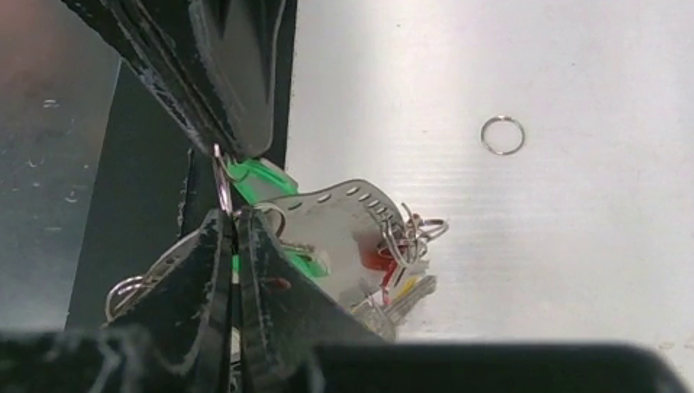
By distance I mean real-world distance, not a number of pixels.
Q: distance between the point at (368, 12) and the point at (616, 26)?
I'd say 5.7 in.

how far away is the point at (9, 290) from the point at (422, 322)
Straight line: 9.9 in.

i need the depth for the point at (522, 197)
About 14.1 in from the camera.

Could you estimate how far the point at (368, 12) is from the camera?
It's roughly 16.3 in from the lens.

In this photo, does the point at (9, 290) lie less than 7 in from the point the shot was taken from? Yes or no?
No

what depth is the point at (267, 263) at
4.1 in or so.

